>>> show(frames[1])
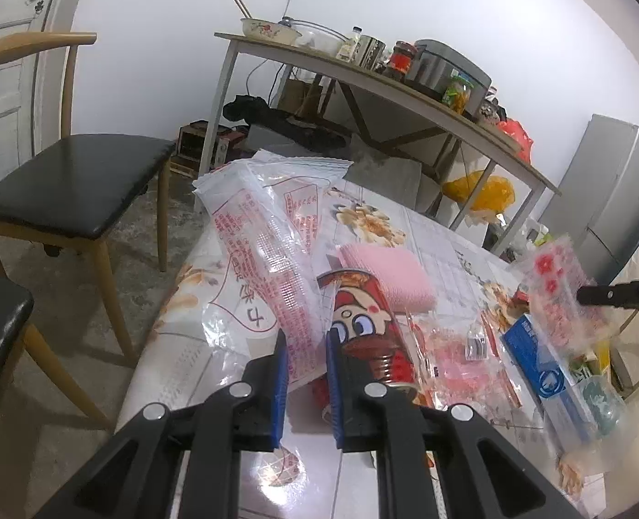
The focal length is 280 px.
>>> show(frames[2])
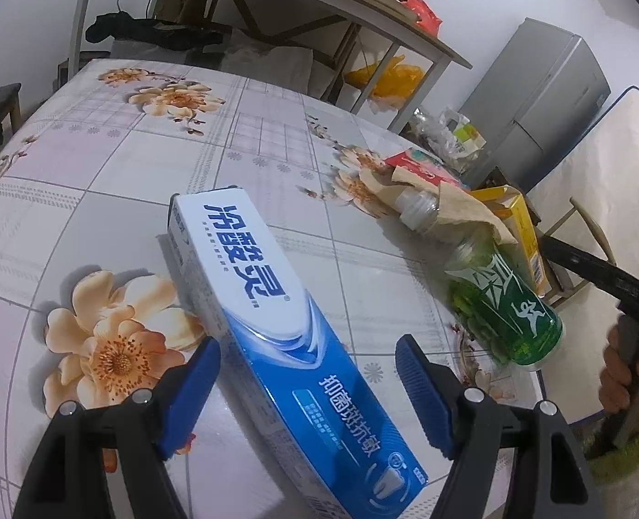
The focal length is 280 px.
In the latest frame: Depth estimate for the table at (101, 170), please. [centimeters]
16.4
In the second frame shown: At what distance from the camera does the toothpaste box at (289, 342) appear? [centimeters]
11.8
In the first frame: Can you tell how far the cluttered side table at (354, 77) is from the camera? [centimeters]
68.4
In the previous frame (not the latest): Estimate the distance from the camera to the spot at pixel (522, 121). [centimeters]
145.9
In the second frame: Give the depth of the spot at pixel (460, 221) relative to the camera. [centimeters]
22.2
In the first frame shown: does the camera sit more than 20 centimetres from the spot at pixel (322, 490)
No
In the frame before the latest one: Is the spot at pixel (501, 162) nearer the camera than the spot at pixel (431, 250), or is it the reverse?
spot at pixel (431, 250)
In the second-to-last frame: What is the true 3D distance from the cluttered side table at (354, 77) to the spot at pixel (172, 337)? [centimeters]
79.7
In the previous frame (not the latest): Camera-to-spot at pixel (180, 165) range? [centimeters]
138.8
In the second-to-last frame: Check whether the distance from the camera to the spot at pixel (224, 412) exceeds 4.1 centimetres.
Yes
